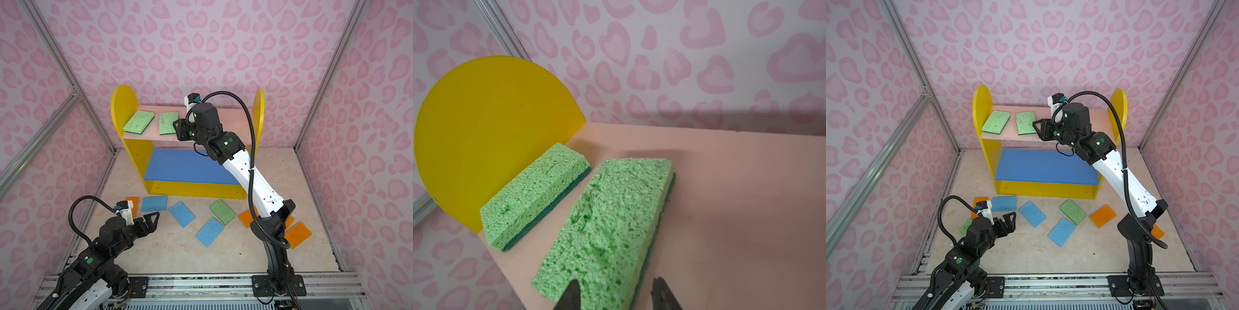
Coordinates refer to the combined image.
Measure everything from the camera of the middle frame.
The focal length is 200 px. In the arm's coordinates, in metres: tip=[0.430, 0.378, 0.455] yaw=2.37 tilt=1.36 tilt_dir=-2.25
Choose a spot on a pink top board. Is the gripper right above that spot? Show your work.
Pink top board: at (765, 196)
Where the gripper would land: (631, 308)
Gap right in the image ≈ 0.093 m
Gap up in the image ≈ 0.051 m
Image right, in the arm's axes = (cos(yaw), sin(yaw)) = (cos(2.37), sin(2.37)) = (-0.717, 0.697)
Image up, in the arm's axes = (-sin(yaw), cos(yaw)) = (-0.697, -0.717)
Move = gap right × image right + gap up × image up = 0.093 × (-0.717, 0.697) + 0.051 × (-0.697, -0.717) = (-0.102, 0.028) m
Target = tip + move = (0.430, 0.378) + (-0.102, 0.028) = (0.328, 0.406) m
Distance to move = √((-0.102)² + 0.028²) = 0.106 m
Lined up (within 0.02 m)? 0.106 ≥ 0.02, so no
